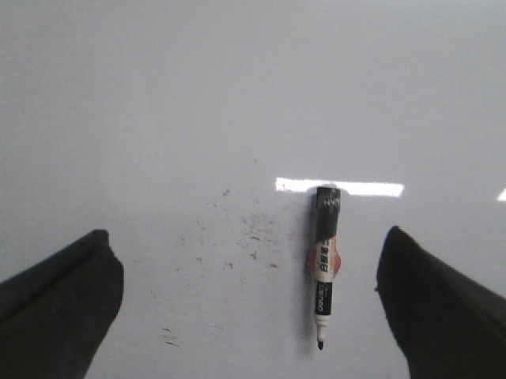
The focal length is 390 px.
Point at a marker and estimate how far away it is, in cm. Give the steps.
Position in the image: (324, 260)
Endpoints: (324, 187), (324, 340)
Size in the image = 340 - 187 = 153 px
True size ≈ 13.1 cm
Distance = focal length · true size / size in the image = 390 · 13.1 / 153 = 33.4 cm
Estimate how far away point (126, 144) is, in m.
0.367
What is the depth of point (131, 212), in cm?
36.4
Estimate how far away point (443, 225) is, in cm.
37.1
